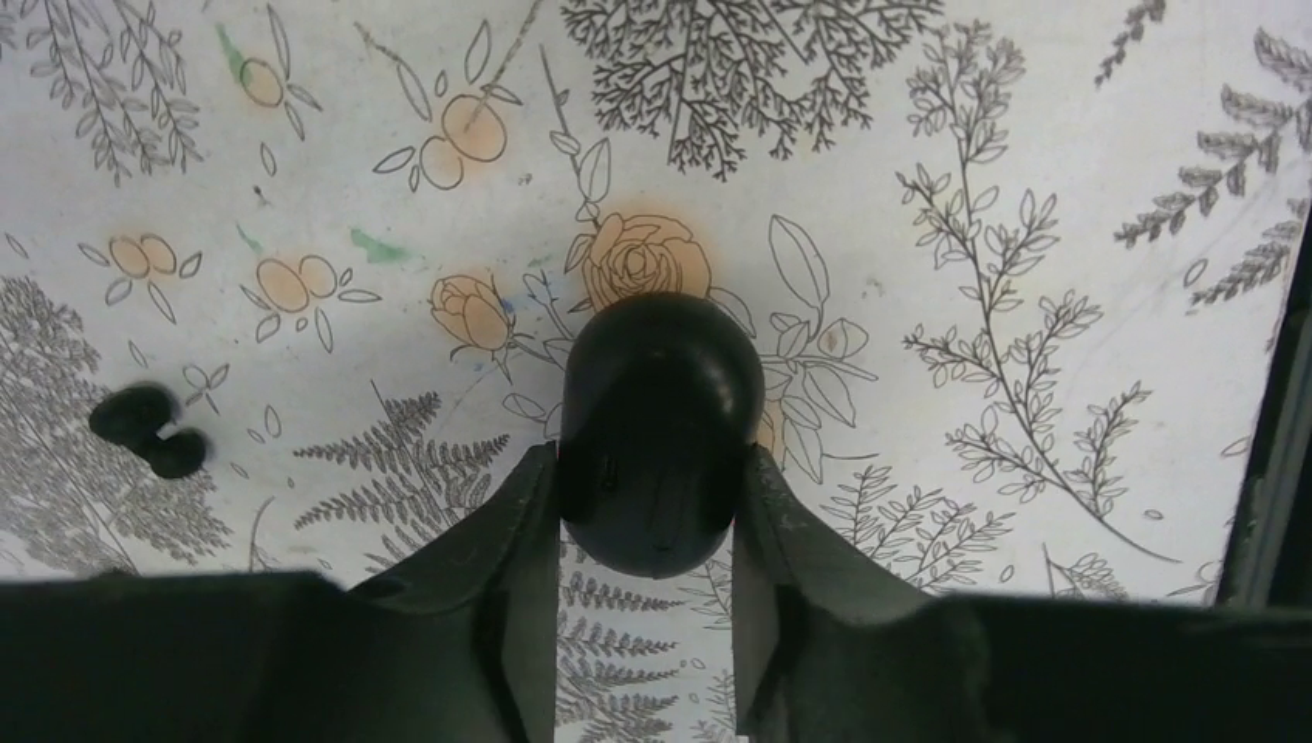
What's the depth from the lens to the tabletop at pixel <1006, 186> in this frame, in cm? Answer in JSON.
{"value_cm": 11.6}
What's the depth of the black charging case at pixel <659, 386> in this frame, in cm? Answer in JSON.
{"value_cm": 12.4}
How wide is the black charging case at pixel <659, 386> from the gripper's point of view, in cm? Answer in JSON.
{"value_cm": 3.7}
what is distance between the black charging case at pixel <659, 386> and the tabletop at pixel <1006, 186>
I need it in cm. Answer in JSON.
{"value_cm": 7.1}
